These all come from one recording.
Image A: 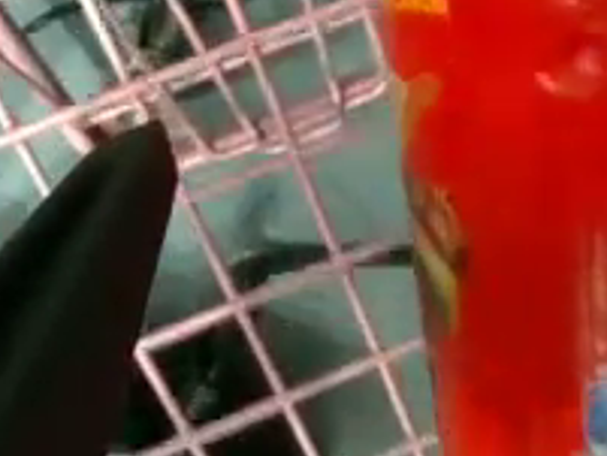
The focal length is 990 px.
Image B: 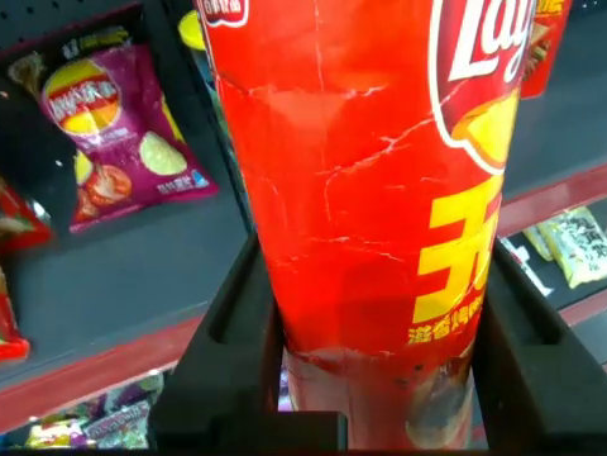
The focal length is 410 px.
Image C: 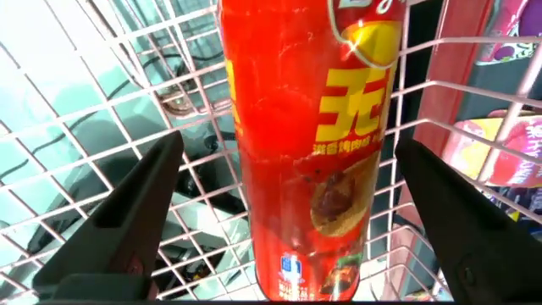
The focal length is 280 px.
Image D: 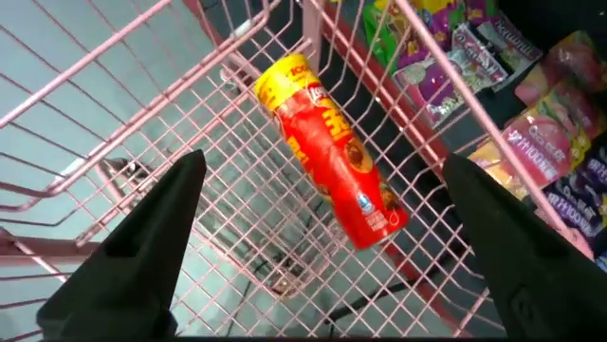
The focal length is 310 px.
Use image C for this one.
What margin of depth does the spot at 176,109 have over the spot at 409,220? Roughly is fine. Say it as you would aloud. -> fifteen centimetres
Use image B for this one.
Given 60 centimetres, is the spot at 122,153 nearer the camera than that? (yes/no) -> yes
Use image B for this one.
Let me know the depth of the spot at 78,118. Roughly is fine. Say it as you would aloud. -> forty-two centimetres
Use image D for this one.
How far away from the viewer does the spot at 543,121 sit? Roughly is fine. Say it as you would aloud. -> forty-five centimetres
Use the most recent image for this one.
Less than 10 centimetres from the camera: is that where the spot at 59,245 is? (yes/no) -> no
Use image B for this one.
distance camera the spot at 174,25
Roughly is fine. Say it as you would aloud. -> forty-eight centimetres
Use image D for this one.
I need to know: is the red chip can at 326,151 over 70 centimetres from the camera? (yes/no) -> no
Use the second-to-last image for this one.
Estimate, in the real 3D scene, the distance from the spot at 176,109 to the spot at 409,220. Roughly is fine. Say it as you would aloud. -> forty-eight centimetres
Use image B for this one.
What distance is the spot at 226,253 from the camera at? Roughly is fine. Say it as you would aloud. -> forty centimetres
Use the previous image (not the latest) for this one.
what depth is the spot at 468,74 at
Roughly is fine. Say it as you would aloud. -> twenty-six centimetres
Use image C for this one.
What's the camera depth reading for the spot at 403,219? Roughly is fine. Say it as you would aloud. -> forty-three centimetres
